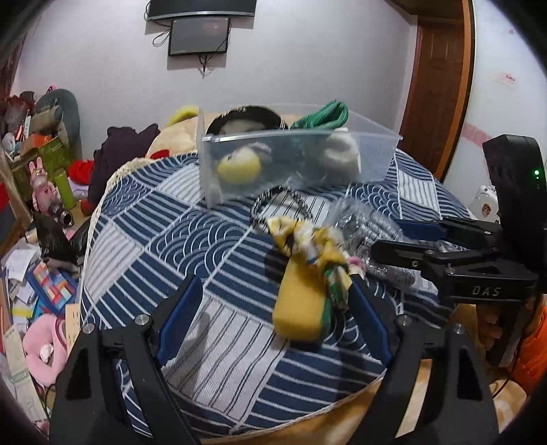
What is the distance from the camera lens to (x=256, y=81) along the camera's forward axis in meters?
1.304

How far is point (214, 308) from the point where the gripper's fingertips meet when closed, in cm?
5.1

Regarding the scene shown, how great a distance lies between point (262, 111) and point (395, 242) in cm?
18.6

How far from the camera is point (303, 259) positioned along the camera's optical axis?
11.8cm

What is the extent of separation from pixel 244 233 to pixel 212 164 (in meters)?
0.072

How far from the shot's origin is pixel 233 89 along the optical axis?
4.246 feet

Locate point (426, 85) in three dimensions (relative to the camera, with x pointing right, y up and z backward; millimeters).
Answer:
(1575, 1413, -1396)

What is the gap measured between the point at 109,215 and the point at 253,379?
0.235 meters

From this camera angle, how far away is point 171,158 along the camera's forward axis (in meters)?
0.301

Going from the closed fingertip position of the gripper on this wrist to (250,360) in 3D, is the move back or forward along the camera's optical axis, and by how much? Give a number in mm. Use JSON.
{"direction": "back", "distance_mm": 23}

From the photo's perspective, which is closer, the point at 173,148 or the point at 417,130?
the point at 173,148

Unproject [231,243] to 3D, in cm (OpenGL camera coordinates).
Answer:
(-3.7, -1.9, -18.3)

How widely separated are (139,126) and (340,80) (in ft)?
5.520

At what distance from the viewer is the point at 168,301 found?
3.23 inches

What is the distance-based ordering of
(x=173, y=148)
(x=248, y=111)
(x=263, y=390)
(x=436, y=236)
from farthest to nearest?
(x=173, y=148) → (x=248, y=111) → (x=436, y=236) → (x=263, y=390)

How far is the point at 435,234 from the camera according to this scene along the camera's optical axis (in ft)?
0.520

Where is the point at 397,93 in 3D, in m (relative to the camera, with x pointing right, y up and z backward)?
(1.361, 1.420, -1.708)

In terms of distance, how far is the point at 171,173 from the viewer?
269mm

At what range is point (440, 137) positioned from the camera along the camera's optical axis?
4.746ft

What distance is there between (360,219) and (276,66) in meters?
1.596

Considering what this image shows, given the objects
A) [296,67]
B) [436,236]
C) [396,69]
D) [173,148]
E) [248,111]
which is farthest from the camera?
[396,69]

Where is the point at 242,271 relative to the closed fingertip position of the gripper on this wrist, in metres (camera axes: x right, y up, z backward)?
(-0.025, -0.005, -0.031)

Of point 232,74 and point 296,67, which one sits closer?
point 232,74

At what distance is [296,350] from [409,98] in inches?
101.38

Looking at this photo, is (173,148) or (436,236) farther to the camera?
(173,148)

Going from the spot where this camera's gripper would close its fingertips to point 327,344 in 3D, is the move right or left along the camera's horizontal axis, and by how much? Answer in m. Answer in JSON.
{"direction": "right", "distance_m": 0.035}

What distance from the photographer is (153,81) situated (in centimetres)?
102.7
